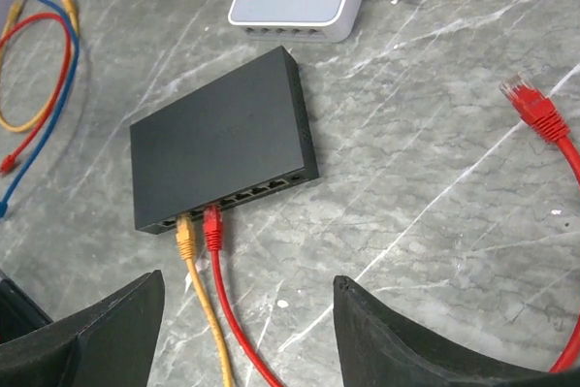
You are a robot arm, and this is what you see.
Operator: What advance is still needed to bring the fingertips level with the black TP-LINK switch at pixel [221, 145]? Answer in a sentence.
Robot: The black TP-LINK switch at pixel [221, 145] lies ahead of the gripper tips, along the gripper axis, by 6.8 in.
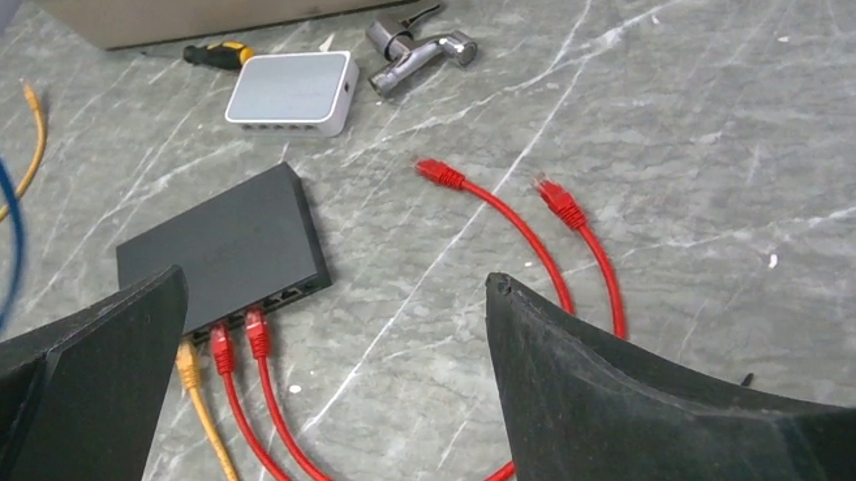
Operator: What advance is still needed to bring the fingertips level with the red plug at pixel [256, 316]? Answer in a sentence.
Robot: The red plug at pixel [256, 316] lies ahead of the gripper tips, along the gripper axis, by 4.5 in.
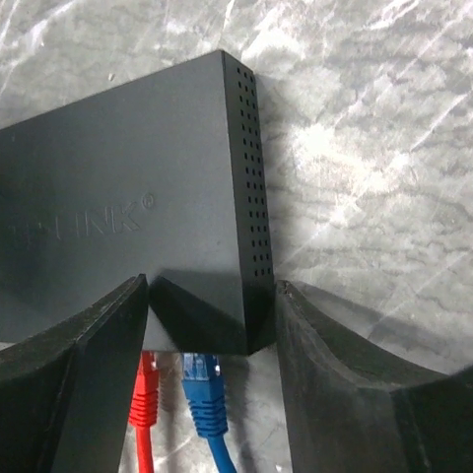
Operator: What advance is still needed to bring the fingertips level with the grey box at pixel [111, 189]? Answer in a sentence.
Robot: The grey box at pixel [111, 189] lies ahead of the gripper tips, along the gripper axis, by 1.4 in.
